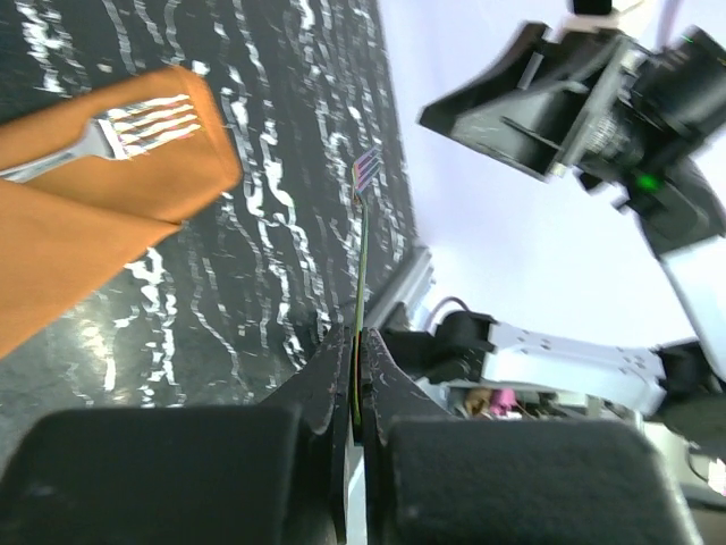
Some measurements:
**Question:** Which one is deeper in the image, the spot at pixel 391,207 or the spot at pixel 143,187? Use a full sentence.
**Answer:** Comparing the spot at pixel 143,187 with the spot at pixel 391,207, the object at greater depth is the spot at pixel 391,207.

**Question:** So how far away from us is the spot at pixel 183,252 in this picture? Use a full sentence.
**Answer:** In this image, the depth of the spot at pixel 183,252 is roughly 30.6cm.

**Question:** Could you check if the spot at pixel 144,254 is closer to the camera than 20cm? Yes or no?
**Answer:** no

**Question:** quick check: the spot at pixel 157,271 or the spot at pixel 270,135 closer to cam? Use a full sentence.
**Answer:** Of the two, the spot at pixel 157,271 and the spot at pixel 270,135, the one nearest the camera is the spot at pixel 157,271.

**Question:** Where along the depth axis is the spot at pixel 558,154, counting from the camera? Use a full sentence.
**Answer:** The distance between the lens and the spot at pixel 558,154 is 30.2cm.

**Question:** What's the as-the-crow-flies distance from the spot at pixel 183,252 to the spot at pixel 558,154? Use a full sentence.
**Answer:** The distance from the spot at pixel 183,252 to the spot at pixel 558,154 is 26.8cm.

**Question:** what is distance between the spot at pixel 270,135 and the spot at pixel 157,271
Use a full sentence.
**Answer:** The spot at pixel 270,135 and the spot at pixel 157,271 sit about 18.2cm from each other.

